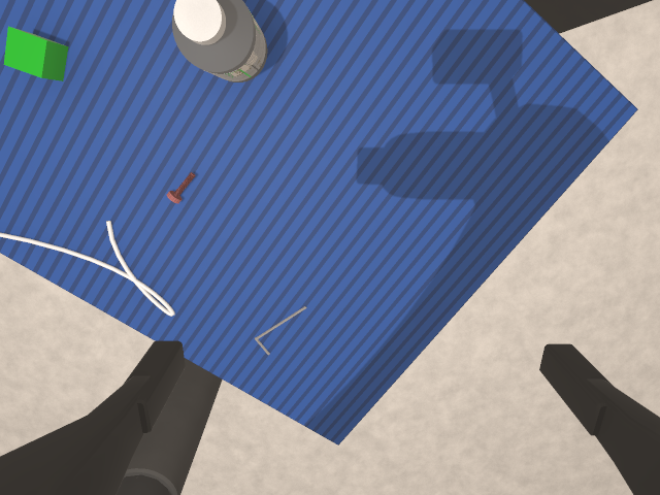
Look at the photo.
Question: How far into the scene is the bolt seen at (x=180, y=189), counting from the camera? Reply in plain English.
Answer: The bolt seen at (x=180, y=189) sits about 40.7 cm away.

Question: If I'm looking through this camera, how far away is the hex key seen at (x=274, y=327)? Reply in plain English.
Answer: It's about 46.4 cm away.

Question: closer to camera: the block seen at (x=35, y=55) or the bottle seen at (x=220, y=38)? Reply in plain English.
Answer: It's the bottle.

